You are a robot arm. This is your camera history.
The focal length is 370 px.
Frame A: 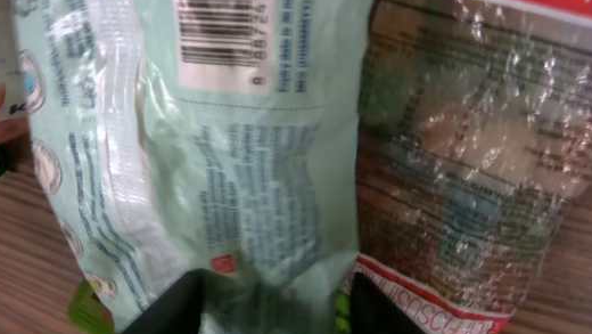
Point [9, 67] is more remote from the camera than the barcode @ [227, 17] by 2.9 centimeters.
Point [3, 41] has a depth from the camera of 8.8 centimeters.
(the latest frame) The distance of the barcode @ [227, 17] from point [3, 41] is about 7.0 centimeters.
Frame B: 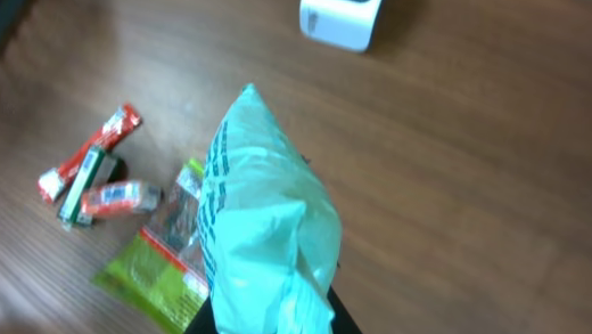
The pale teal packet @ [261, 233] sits 7.7 centimeters from the camera.
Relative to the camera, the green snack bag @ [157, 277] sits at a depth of 41.4 centimeters.
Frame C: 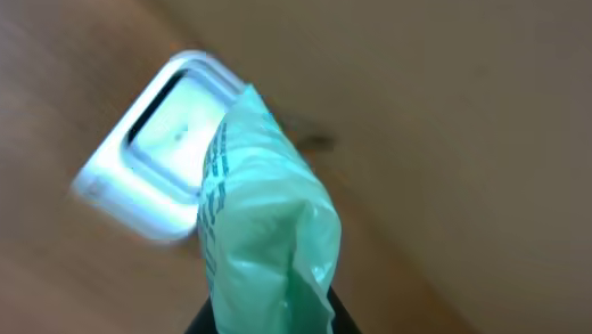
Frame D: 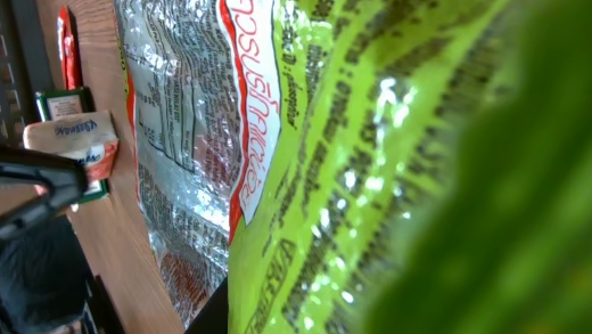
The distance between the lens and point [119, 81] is 21.0 centimeters.
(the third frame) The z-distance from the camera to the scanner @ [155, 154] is 25.2 centimeters.
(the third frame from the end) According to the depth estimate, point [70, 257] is 43.3 centimeters from the camera.
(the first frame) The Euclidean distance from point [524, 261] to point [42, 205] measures 18.9 centimeters.
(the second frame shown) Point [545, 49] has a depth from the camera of 43.5 centimeters.
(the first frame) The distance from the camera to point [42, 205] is 16.7 centimeters.
